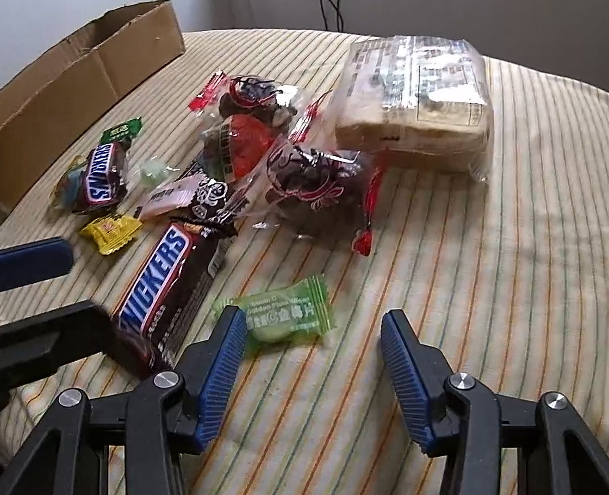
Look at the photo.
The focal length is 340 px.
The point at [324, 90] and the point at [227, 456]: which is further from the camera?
The point at [324, 90].
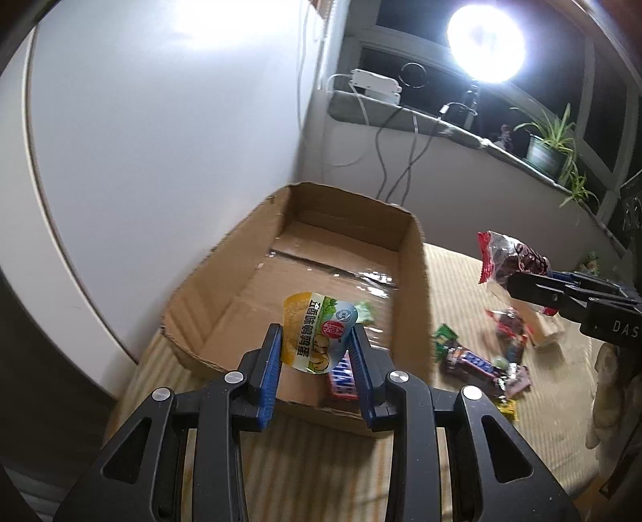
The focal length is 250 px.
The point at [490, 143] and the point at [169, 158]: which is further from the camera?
The point at [490, 143].
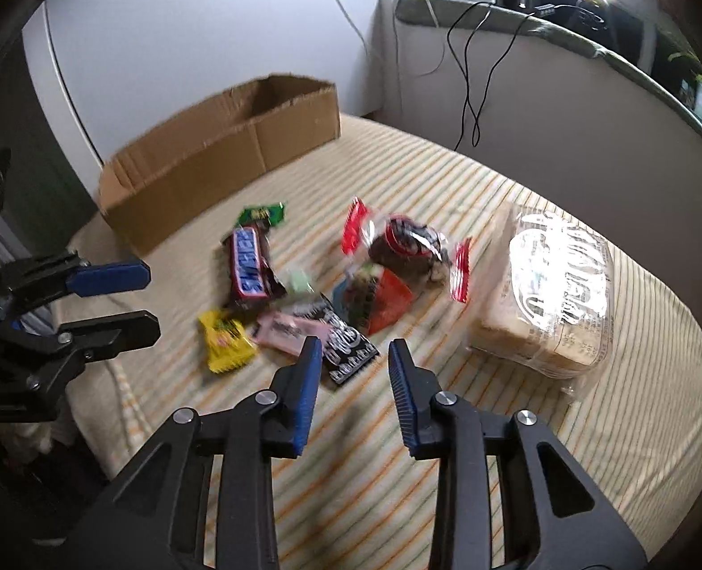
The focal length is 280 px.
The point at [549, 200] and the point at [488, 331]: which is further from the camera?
The point at [549, 200].
